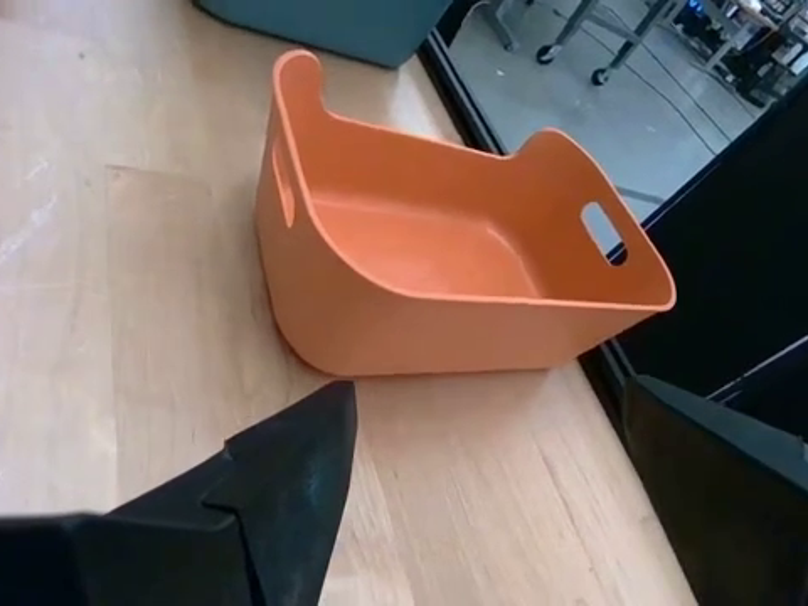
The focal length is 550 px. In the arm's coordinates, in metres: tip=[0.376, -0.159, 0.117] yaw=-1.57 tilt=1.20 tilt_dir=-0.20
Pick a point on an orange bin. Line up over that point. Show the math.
Orange bin: at (451, 253)
Going straight down, the gripper lands at: (303, 587)
Error right in the image ≈ 0.055 m
Error up in the image ≈ 0.199 m
Image right, in the arm's axes = (cos(yaw), sin(yaw)) = (cos(-1.57), sin(-1.57)) = (0.001, -1.000)
Image up, in the arm's axes = (-sin(yaw), cos(yaw)) = (1.000, 0.001)
Move = error right × image right + error up × image up = 0.055 × (0.001, -1.000) + 0.199 × (1.000, 0.001) = (0.199, -0.055) m
Target = tip + move = (0.376, -0.159) + (0.199, -0.055) = (0.575, -0.214) m
Length of the move = √(0.199² + (-0.055)²) = 0.206 m
Already lined up (within 0.02 m)? 0.206 ≥ 0.02, so no
